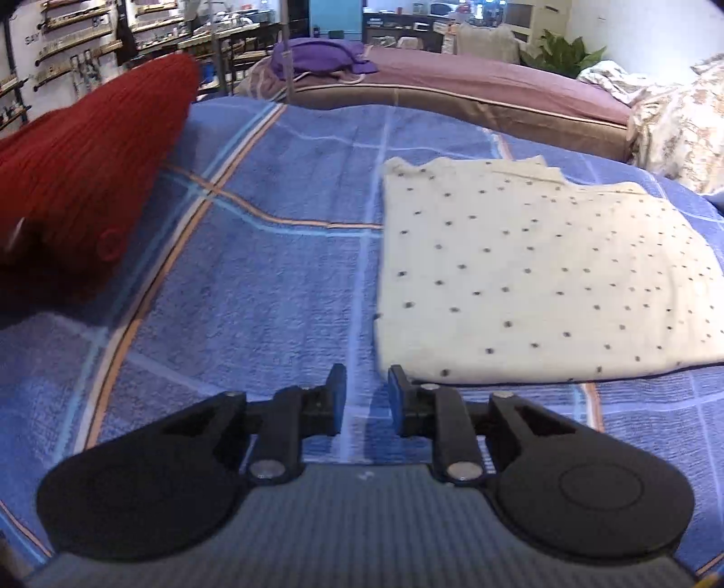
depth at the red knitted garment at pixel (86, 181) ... 113 mm.
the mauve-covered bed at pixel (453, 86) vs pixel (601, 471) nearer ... Pixel (601, 471).
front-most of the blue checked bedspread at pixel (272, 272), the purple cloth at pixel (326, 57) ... The blue checked bedspread.
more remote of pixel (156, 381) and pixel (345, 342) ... Pixel (345, 342).
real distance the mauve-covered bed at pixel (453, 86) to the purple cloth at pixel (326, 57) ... 336 mm.
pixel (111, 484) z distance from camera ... 43 mm.
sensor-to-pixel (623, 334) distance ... 206 mm.
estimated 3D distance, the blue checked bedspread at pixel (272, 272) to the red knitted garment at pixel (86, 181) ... 158 mm.
